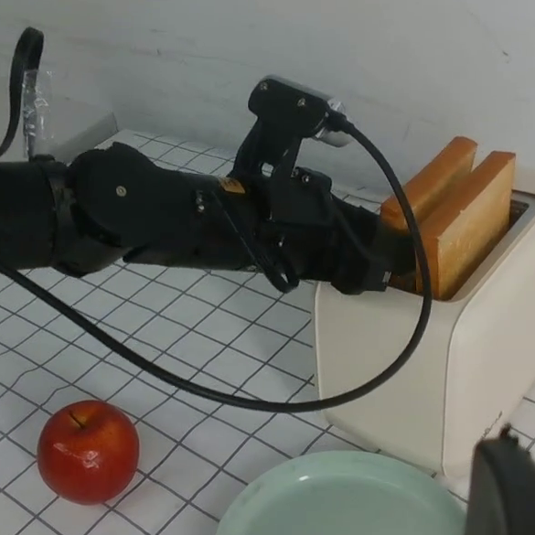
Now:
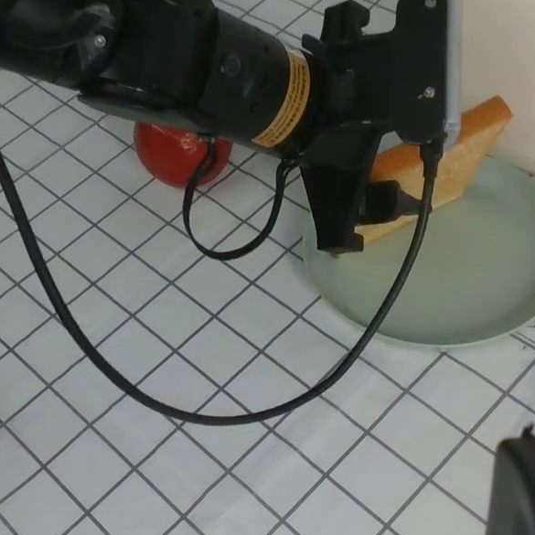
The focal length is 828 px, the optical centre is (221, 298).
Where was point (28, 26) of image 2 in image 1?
moved
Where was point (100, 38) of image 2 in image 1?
moved
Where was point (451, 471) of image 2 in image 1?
out of view
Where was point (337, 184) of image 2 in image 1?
moved
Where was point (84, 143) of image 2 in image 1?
out of view
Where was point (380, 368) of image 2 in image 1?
out of view
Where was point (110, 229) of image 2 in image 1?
out of view
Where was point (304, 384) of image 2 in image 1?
out of view
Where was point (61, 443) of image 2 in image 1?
out of view
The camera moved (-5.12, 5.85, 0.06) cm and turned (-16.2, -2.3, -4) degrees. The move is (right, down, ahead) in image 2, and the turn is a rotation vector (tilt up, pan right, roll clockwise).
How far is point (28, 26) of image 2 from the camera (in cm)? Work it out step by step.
Match in image 1: it moved, so can't triangulate
Estimated depth: about 35.3 cm
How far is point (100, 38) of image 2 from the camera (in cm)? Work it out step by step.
Match in image 1: it moved, so can't triangulate
Estimated depth: about 36.3 cm
